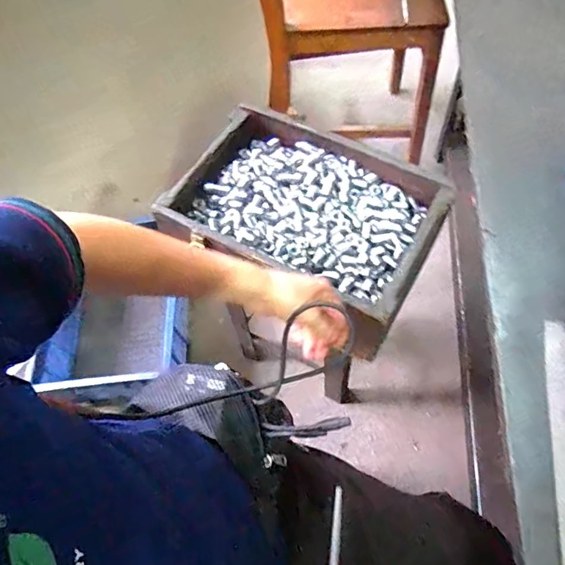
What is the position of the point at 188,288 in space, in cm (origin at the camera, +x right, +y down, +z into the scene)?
(-9.2, 0.6, 44.9)

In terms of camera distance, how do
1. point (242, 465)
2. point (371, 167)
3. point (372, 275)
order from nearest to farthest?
1. point (242, 465)
2. point (372, 275)
3. point (371, 167)

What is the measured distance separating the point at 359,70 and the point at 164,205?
1136mm

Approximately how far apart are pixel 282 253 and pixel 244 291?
6.46 inches

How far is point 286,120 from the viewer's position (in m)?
0.715

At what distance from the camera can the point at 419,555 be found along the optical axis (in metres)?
0.516

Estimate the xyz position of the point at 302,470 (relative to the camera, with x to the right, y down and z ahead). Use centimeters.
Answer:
(2.2, 21.0, 51.6)

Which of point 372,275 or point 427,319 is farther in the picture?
point 427,319

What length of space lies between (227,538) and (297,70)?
4.952 feet

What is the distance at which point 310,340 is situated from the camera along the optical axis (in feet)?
1.832

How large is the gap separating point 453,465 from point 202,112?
147.2cm

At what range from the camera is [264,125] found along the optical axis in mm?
718

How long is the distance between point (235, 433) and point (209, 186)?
363mm

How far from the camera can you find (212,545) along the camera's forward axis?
0.358m

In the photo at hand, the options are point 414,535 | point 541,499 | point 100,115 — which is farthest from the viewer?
point 100,115

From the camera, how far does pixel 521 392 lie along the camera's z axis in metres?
0.428

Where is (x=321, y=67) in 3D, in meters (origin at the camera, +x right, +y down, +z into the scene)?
(0.130, -0.712, 1.540)

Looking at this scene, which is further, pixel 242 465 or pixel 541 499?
pixel 242 465

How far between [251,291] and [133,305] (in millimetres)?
838

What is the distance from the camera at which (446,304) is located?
1.092 meters

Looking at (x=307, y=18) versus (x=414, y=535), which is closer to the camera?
(x=414, y=535)

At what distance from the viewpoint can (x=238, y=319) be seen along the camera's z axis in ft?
3.271

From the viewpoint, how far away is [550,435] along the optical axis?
0.406m
